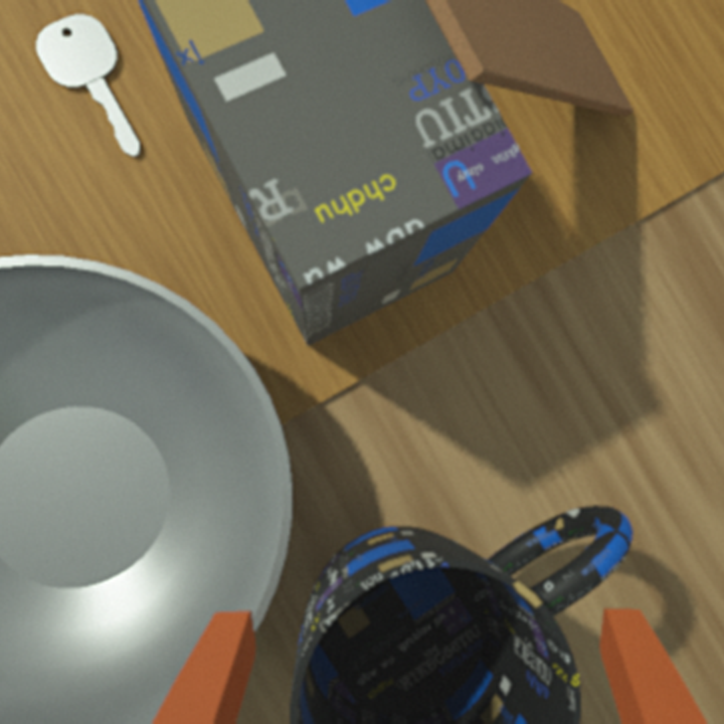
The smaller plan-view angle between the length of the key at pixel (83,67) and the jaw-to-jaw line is 60 degrees.
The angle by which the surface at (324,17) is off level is 0 degrees.
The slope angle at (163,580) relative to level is 26 degrees.
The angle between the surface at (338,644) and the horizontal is 0 degrees.
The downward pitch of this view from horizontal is 83 degrees.
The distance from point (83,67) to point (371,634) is 23.2cm.
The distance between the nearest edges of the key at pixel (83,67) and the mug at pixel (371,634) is 16.2cm.
